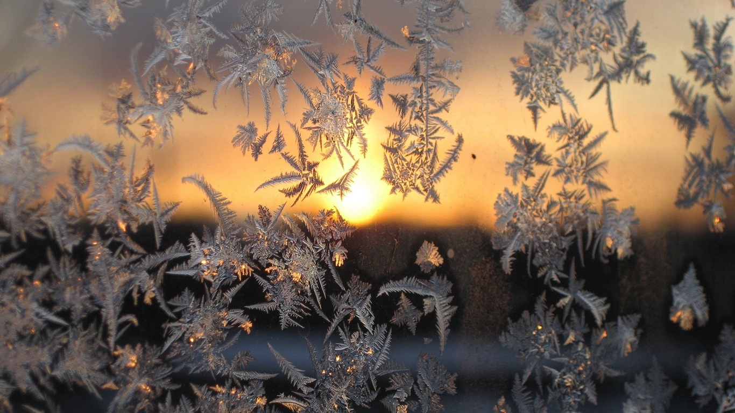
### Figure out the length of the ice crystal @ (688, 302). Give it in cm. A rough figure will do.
Roughly 1 centimetre

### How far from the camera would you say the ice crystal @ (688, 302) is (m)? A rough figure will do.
Roughly 0.08 metres

